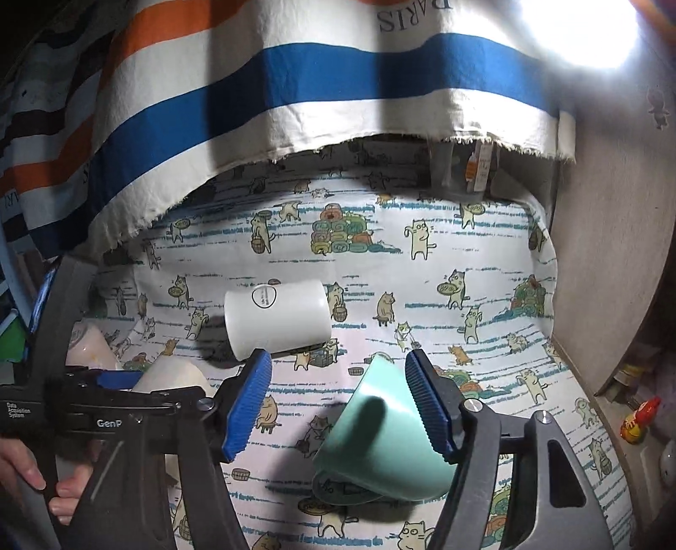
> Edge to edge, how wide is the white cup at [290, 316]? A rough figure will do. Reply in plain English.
Looks like 74 millimetres.
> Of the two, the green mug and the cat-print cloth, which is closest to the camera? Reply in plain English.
the green mug
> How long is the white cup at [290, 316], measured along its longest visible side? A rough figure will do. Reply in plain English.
I make the white cup at [290, 316] about 110 millimetres.
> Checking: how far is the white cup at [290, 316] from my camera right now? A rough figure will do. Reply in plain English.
Somewhere near 262 millimetres.
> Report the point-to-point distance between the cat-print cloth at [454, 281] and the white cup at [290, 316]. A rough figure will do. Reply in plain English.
Looks like 207 millimetres.
